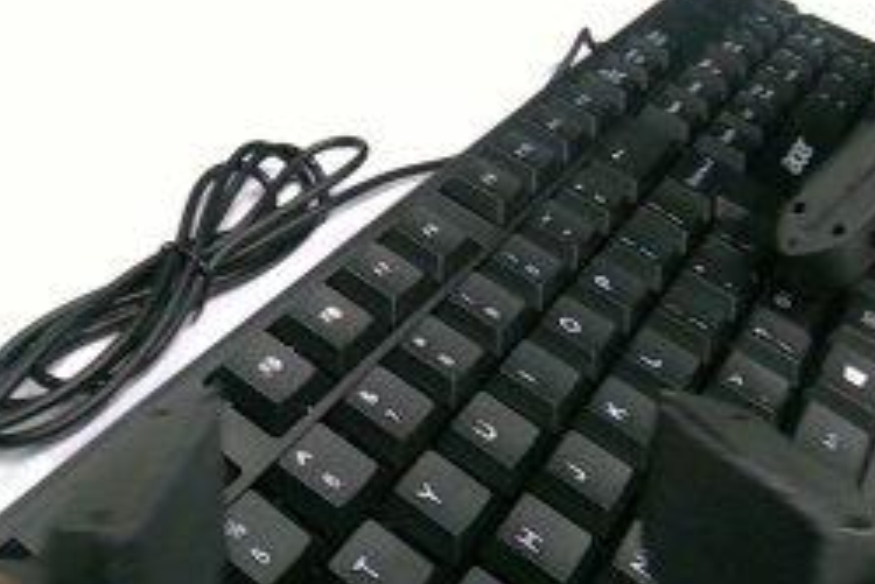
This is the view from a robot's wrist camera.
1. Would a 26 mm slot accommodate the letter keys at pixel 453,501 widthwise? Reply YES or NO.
YES
